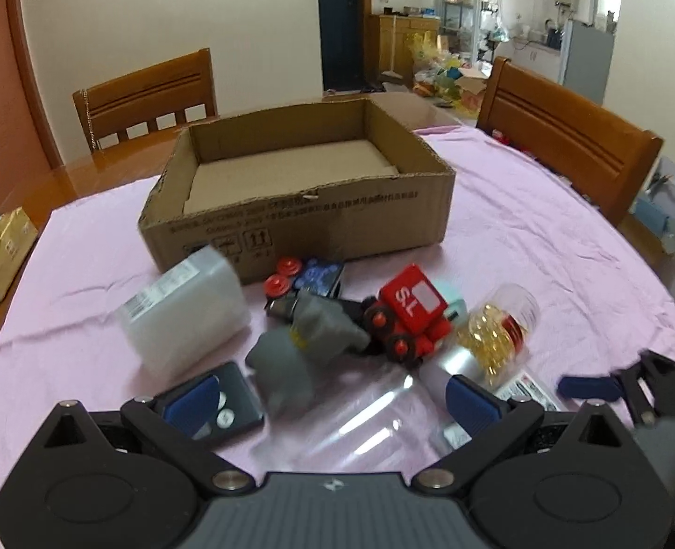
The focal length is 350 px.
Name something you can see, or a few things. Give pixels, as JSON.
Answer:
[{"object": "clear empty jar", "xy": [365, 429]}]

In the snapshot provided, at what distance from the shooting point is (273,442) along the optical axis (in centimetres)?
19.1

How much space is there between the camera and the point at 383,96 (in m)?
0.694

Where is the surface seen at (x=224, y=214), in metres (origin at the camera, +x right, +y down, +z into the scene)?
(-0.080, -0.043, 0.236)

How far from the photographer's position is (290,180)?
386mm

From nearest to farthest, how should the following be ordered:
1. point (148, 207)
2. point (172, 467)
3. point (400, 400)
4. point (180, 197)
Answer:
1. point (172, 467)
2. point (400, 400)
3. point (148, 207)
4. point (180, 197)

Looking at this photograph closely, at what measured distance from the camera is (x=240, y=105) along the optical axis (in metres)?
1.941

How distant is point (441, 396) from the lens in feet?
0.640

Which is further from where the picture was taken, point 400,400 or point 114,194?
point 114,194

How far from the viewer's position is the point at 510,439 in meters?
0.069

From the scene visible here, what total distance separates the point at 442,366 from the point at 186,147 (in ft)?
1.249

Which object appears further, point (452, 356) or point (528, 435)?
point (452, 356)

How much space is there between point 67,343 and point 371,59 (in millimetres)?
4082

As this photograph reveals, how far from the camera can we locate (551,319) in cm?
25.2

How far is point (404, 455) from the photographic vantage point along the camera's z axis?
0.184 metres

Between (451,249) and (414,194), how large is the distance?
0.078 metres

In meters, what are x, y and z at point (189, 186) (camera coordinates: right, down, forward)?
(-0.176, -0.107, 0.382)

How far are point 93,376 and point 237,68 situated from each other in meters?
2.068
